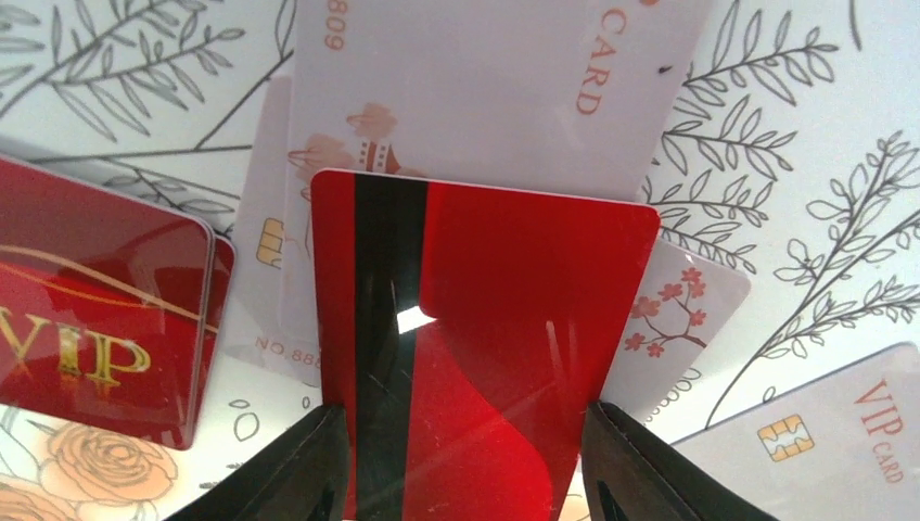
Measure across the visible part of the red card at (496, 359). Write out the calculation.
Physical size ≈ 5.4 cm
Opposite edges: (320, 342), (606, 370)
Apparent size = √((606 − 320)² + (370 − 342)²) = 287 px
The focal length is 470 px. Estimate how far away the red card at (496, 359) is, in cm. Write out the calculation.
Depth = focal length × physical size ÷ apparent size = 470 × 5.4 ÷ 287 = 8.8 cm
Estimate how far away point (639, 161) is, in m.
0.07
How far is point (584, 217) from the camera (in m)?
0.07
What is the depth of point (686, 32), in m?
0.06
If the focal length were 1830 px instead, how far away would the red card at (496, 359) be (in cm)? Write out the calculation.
Depth = focal length × physical size ÷ apparent size = 1830 × 5.4 ÷ 287 = 34.4 cm
